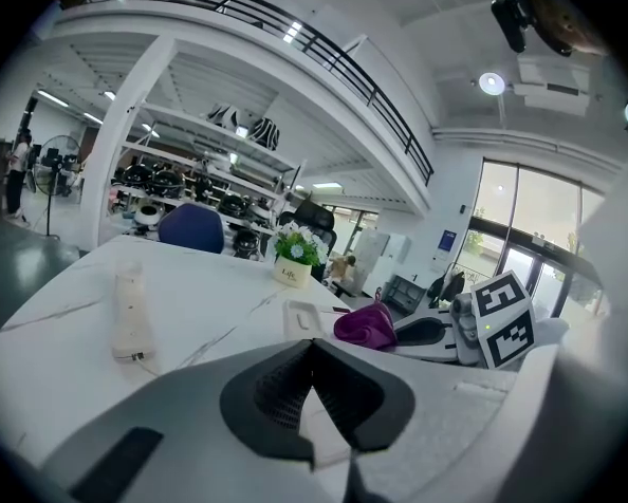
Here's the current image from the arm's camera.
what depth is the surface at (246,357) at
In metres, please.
Approximately 0.068 m
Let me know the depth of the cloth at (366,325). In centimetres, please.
Approximately 18.3 cm
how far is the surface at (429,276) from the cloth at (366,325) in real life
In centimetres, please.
Approximately 376.1 cm
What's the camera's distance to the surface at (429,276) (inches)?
Approximately 118.6 in
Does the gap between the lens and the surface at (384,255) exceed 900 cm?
No
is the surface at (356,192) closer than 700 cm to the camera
Yes
